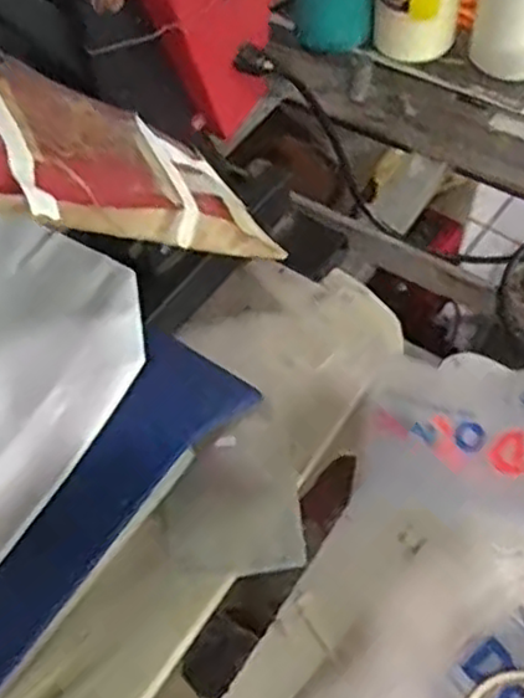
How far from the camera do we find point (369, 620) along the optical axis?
588 mm

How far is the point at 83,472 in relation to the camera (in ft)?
1.651

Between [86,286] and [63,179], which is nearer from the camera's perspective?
[63,179]

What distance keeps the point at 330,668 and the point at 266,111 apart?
0.603 m

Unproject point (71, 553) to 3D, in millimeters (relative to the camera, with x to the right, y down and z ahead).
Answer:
(-115, 122, 489)

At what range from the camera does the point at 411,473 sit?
62.8 centimetres

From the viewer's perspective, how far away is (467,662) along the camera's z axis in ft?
1.841

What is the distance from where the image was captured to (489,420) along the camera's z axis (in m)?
0.620

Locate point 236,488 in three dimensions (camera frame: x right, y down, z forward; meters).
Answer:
(-0.020, 0.110, 0.640)

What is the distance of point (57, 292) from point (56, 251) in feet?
0.106

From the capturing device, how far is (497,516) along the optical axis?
0.608 m

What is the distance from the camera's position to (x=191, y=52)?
20.59 inches

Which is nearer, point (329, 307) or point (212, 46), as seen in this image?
point (212, 46)

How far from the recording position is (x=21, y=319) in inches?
22.18

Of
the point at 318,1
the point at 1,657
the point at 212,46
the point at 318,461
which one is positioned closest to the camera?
the point at 1,657

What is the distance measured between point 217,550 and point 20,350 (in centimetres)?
21.0

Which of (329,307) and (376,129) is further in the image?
(376,129)

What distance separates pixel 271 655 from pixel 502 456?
0.734 feet

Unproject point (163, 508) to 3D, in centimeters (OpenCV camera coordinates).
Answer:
(-7.5, 12.1, 61.9)

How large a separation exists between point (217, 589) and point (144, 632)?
0.060 m

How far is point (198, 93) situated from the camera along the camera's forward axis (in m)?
0.569

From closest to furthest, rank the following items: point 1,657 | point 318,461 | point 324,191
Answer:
1. point 1,657
2. point 318,461
3. point 324,191

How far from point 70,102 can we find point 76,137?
0.080 ft
